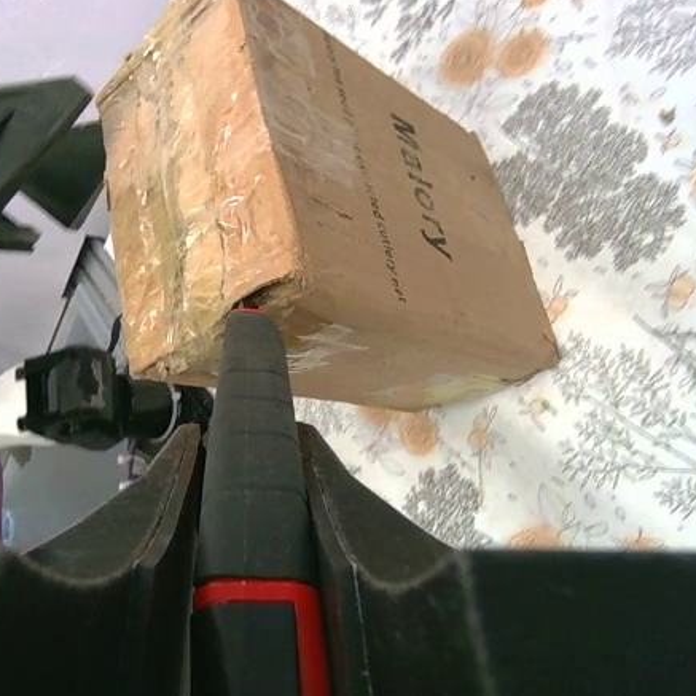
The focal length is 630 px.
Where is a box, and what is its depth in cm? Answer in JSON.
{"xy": [282, 180], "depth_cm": 21.9}
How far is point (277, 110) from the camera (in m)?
0.237
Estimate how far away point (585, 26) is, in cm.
36.1
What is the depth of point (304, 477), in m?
0.109
